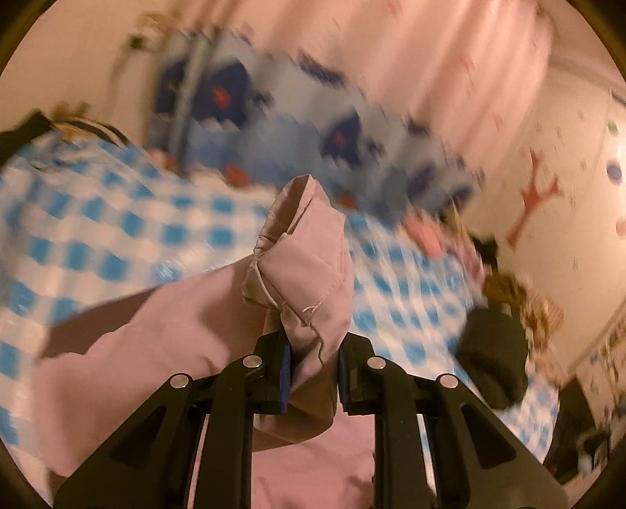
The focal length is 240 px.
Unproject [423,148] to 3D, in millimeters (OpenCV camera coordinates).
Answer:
(427, -407, 781)

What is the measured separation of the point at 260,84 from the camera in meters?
0.579

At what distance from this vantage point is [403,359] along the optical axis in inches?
19.13

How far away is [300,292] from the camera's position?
9.4cm

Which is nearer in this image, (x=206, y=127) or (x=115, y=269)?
(x=115, y=269)

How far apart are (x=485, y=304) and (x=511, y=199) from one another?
95.4 cm

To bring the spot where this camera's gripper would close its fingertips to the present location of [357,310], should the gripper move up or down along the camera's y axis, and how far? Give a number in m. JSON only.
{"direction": "down", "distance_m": 0.094}

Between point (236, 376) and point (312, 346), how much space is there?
0.032 m

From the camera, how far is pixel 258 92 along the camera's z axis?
594 mm

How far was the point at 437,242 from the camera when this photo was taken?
0.917 m

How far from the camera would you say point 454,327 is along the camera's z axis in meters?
0.657

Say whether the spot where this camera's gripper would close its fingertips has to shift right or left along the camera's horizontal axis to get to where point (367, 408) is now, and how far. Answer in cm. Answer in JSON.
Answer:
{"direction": "right", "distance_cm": 1.9}

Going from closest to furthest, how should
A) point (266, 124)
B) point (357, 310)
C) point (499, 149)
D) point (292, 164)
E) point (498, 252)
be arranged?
point (357, 310) < point (266, 124) < point (292, 164) < point (499, 149) < point (498, 252)

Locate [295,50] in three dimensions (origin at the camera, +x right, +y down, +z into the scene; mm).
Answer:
(-45, -615, 527)

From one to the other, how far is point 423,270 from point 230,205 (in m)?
0.665

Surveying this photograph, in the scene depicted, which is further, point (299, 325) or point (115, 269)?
point (115, 269)

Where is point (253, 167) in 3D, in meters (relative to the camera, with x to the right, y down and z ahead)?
(-0.190, -0.291, 0.746)

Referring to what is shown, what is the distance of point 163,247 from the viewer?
0.434 meters

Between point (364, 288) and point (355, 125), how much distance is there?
1.866 ft

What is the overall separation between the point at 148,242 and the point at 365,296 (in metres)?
0.520

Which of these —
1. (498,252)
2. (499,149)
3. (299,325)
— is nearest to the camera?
(299,325)

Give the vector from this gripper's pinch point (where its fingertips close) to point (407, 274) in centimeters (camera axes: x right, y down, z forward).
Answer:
(30.7, 2.4, 58.8)

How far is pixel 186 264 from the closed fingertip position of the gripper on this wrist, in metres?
0.394

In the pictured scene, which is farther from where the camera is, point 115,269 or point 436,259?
point 436,259

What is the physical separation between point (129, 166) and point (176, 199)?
17.2 centimetres

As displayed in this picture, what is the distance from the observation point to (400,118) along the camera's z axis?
0.749 metres

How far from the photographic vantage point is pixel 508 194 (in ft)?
3.768
